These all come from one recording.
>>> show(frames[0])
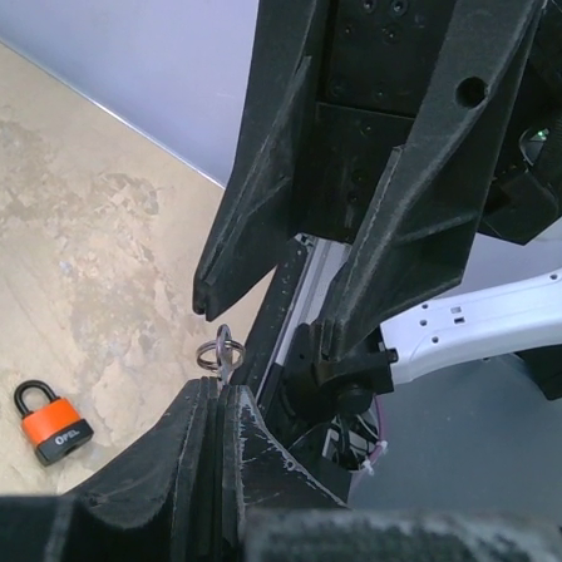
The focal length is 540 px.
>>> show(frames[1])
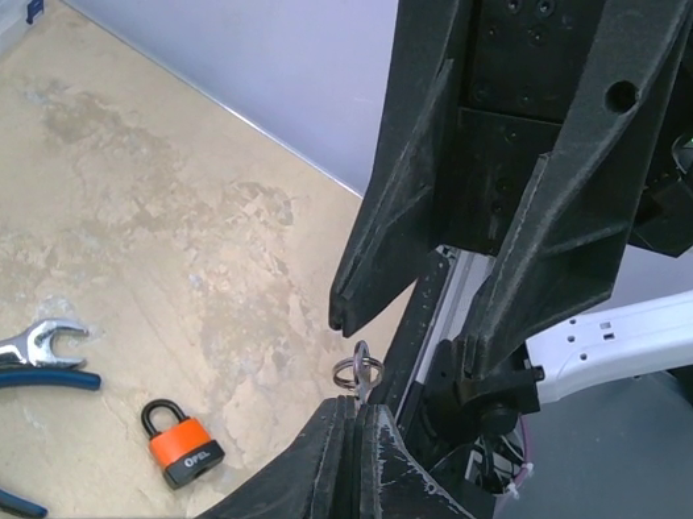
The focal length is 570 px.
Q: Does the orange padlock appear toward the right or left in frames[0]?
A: left
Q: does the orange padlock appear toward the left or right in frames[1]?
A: left
